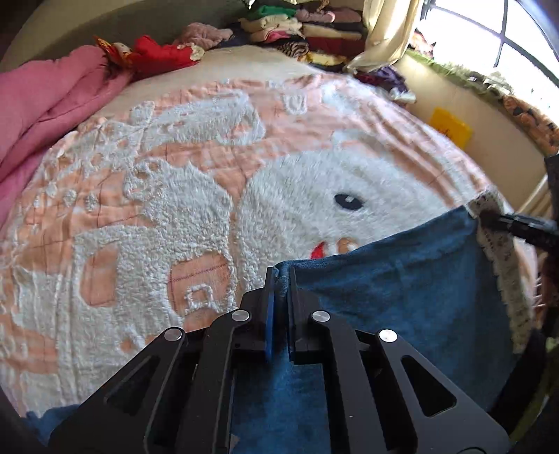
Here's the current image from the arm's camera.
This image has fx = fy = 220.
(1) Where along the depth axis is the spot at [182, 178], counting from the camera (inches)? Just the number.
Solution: 7.9
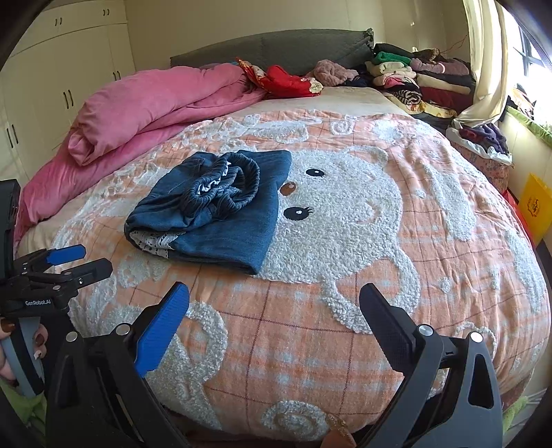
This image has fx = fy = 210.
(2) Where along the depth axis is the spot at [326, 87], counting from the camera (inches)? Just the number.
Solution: 51.0
